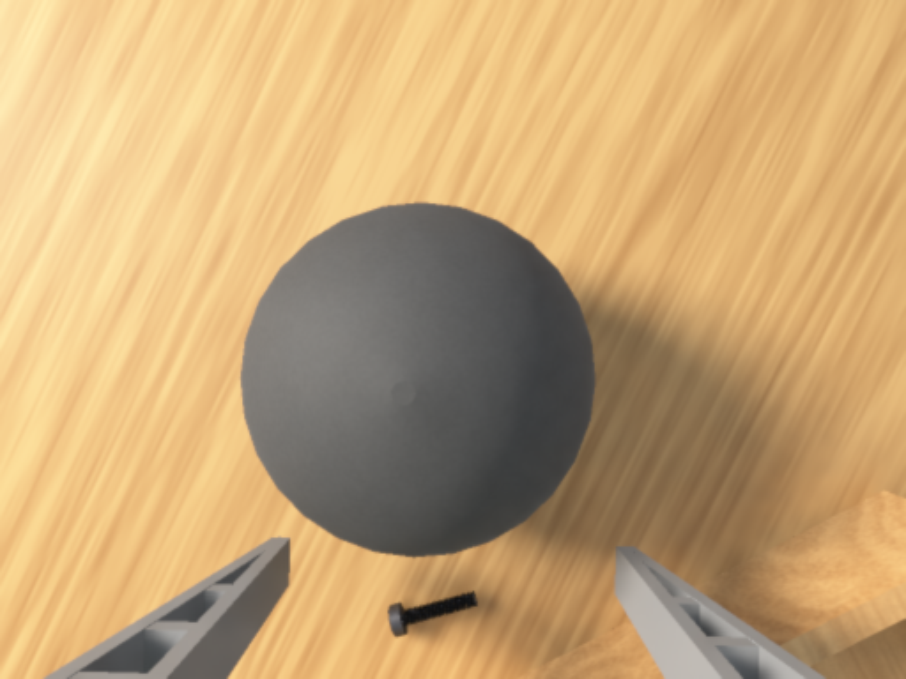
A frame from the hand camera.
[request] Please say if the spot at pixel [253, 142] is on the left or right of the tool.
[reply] left
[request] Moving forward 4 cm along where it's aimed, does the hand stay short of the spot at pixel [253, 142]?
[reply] no
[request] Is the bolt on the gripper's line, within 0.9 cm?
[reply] no
